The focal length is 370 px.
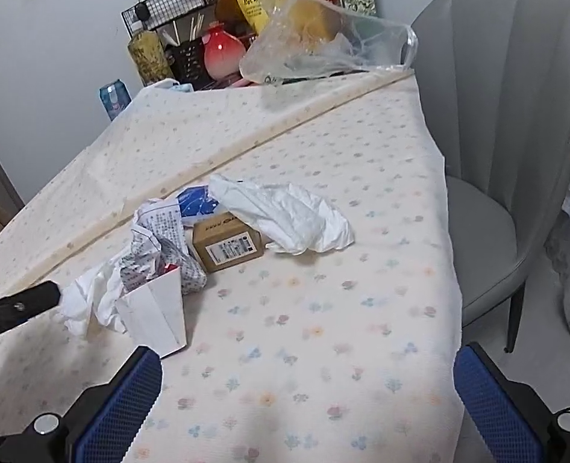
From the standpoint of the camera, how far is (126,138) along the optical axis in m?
0.58

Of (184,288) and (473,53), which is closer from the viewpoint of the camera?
(184,288)

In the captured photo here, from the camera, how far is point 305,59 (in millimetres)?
480

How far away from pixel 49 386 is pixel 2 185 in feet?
6.31

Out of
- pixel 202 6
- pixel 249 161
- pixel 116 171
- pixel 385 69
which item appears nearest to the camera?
pixel 249 161

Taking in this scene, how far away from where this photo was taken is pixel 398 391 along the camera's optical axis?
0.541 ft

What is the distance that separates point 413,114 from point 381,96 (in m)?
0.08

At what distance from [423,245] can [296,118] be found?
276 millimetres

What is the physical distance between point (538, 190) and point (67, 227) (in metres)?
0.70

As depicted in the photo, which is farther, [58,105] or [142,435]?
[58,105]

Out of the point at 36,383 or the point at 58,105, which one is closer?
the point at 36,383

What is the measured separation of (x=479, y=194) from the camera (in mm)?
707

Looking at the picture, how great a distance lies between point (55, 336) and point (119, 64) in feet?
3.70

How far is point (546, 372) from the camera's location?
737 millimetres

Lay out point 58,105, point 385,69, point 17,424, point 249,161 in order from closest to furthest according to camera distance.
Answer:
point 17,424
point 249,161
point 385,69
point 58,105

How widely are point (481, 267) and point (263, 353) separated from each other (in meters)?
0.50

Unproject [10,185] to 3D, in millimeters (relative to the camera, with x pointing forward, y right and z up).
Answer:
(1585, -1485, 255)

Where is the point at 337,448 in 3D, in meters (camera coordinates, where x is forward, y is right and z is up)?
(0.151, 0.023, -0.101)

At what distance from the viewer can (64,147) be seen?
136.7 cm

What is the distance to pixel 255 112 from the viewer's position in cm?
54.7

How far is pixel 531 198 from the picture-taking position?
52.4cm

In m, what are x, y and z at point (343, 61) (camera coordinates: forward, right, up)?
(0.482, 0.080, 0.242)

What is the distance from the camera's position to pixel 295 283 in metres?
0.24
